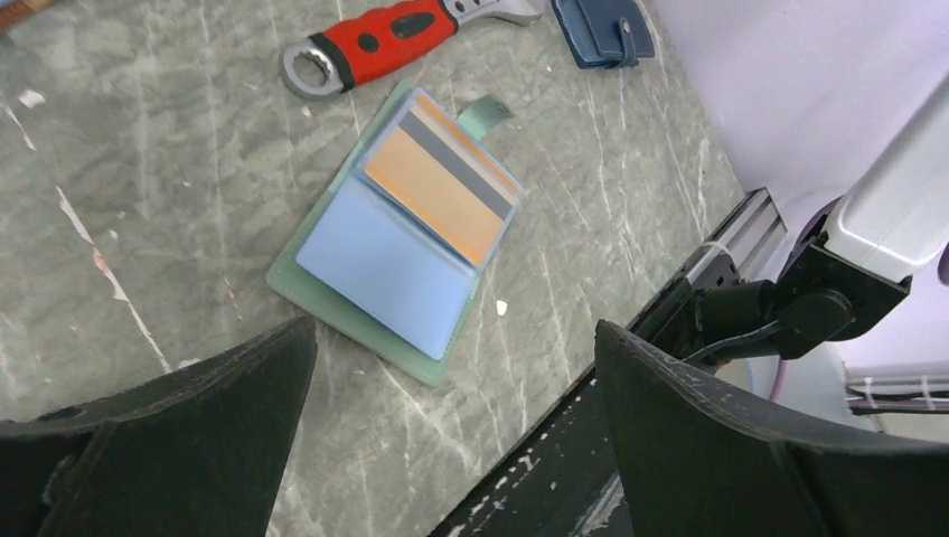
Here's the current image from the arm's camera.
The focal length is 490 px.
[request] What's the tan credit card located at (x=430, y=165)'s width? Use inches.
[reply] 3 in
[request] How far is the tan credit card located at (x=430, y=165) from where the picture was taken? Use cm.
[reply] 28 cm
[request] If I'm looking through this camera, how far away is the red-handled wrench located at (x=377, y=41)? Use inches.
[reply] 11 in
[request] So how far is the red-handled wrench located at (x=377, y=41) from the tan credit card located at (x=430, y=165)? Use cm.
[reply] 8 cm
